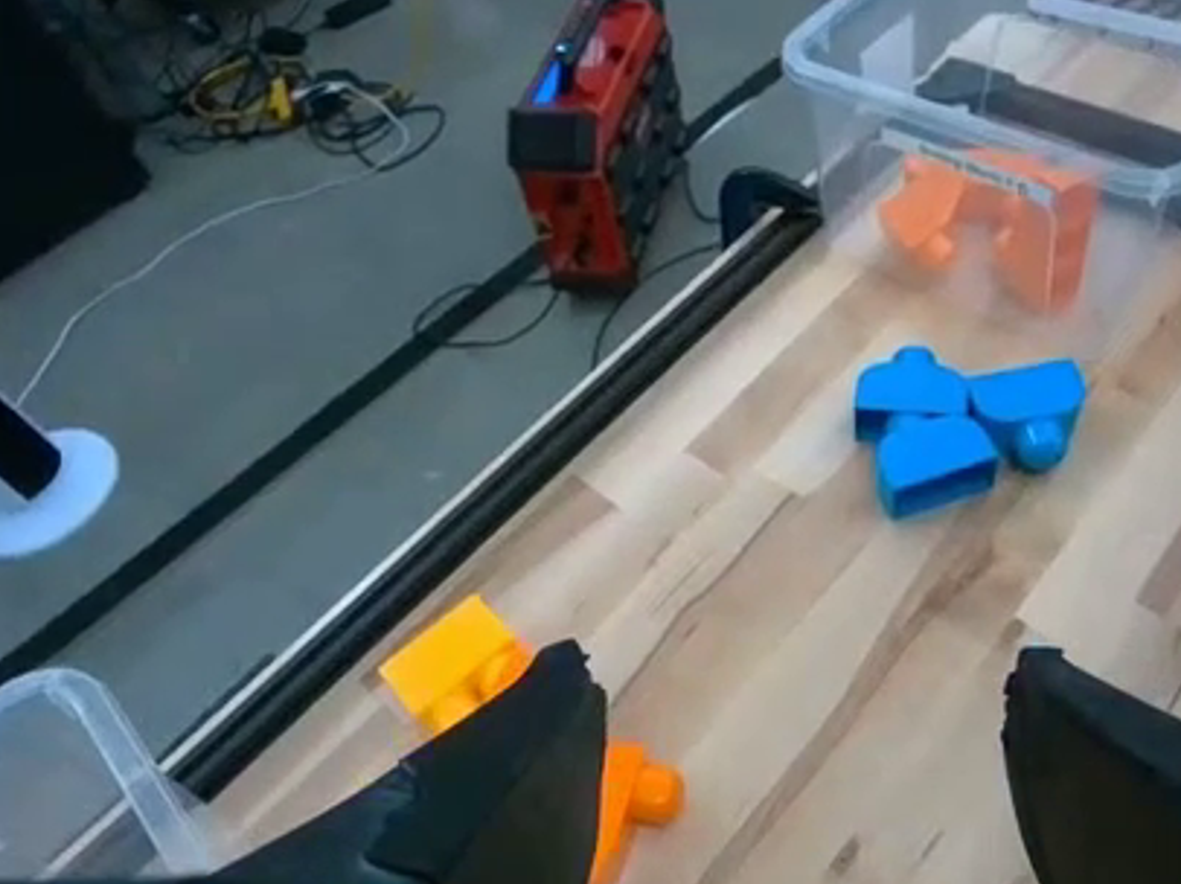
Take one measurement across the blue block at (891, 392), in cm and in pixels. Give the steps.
Real size ~ 6.4 cm
Edges: (855, 403), (959, 373)
Size in pixels = sqrt((959 - 855)**2 + (403 - 373)**2) = 108 px
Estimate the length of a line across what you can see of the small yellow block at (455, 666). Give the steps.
Real size ~ 6.3 cm
Edges: (406, 703), (508, 627)
Size in pixels = sqrt((508 - 406)**2 + (703 - 627)**2) = 127 px
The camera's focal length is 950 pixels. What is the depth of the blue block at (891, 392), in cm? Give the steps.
Depth = focal length * real size / size in pixels = 950 * 6.4 / 108 = 56.3 cm
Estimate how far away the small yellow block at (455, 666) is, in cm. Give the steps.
Depth = focal length * real size / size in pixels = 950 * 6.3 / 127 = 47.1 cm
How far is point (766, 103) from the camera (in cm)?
221.7
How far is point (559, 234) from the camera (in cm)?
176.2
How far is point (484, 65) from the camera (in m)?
2.495
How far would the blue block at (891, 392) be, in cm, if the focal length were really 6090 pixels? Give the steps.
Depth = focal length * real size / size in pixels = 6090 * 6.4 / 108 = 360.9 cm
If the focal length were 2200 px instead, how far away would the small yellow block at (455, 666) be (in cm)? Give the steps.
Depth = focal length * real size / size in pixels = 2200 * 6.3 / 127 = 109.1 cm
